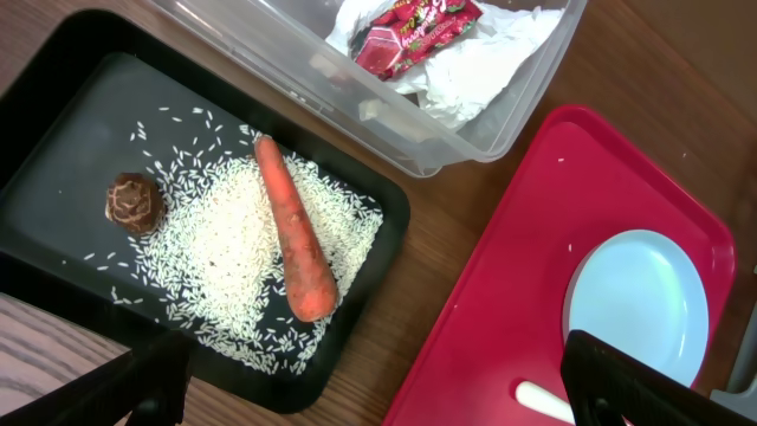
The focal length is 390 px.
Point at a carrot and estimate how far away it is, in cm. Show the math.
Pixel: (309, 277)
Endpoints: (260, 138), (320, 318)
Apparent size = √((320 − 260)² + (318 − 138)²) = 190 px
True size ≈ 14.3 cm
Depth = focal length × true size ÷ apparent size = 390 × 14.3 ÷ 190 = 29.4 cm
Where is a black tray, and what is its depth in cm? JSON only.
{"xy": [62, 157], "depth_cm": 27.1}
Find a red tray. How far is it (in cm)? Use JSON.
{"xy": [589, 191], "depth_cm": 39.9}
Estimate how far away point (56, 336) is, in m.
0.26
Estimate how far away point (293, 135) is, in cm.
30.2
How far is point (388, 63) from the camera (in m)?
0.31
